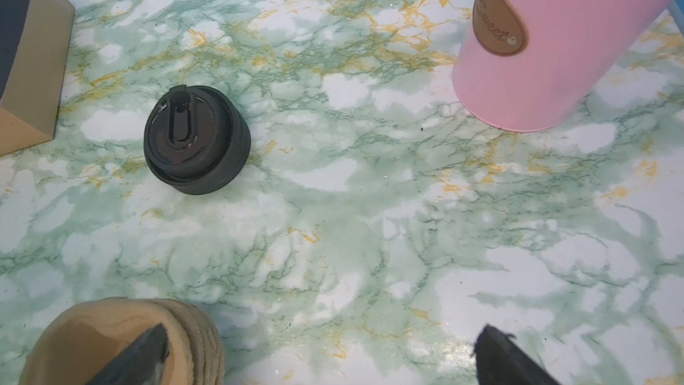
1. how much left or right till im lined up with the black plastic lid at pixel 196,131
left by 99 mm
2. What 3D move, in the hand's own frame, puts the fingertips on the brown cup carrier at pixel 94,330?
left by 128 mm, then down by 77 mm, then forward by 63 mm
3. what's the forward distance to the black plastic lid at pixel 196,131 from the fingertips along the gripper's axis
approx. 189 mm
